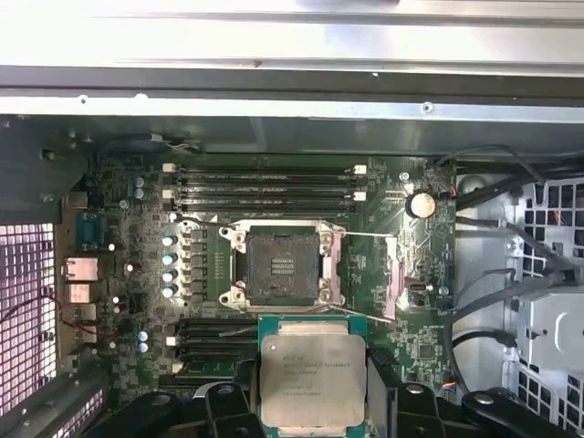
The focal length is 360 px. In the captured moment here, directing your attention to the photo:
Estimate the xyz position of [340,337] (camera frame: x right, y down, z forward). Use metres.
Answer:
(0.021, 0.046, 0.148)

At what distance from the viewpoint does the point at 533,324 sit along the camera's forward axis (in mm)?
221

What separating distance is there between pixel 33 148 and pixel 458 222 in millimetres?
314

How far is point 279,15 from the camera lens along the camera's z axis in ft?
1.030

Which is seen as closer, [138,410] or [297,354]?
[138,410]

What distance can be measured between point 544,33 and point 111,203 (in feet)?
1.315

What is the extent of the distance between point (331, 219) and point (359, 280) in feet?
0.183

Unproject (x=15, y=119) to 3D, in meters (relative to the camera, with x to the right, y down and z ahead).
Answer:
(-0.135, -0.051, 0.176)

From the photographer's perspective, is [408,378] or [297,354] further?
[408,378]

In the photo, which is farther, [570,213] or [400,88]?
[570,213]

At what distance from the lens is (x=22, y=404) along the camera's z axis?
225 mm

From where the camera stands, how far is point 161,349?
29.9 cm

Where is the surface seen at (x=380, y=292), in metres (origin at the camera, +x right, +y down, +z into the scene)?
(0.076, 0.057, 0.302)

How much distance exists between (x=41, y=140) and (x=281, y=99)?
14.6cm

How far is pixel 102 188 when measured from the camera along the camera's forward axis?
11.60 inches

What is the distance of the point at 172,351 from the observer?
11.09 inches

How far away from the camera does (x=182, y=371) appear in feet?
0.977

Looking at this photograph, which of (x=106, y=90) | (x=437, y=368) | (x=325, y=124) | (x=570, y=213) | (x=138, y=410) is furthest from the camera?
(x=437, y=368)

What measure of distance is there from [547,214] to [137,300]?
0.335 metres

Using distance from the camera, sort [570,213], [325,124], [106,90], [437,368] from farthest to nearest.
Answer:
1. [437,368]
2. [570,213]
3. [325,124]
4. [106,90]

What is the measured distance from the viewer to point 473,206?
1.043 ft

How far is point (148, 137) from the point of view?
0.245 m

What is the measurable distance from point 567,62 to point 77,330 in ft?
1.547
